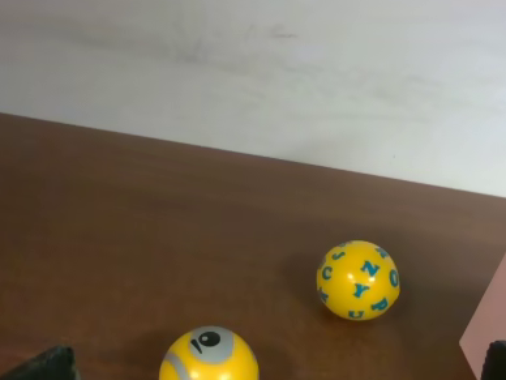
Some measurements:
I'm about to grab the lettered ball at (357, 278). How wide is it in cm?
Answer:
6.3
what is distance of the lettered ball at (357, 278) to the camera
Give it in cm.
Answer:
31.8
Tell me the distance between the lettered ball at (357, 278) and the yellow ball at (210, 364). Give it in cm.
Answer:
13.5
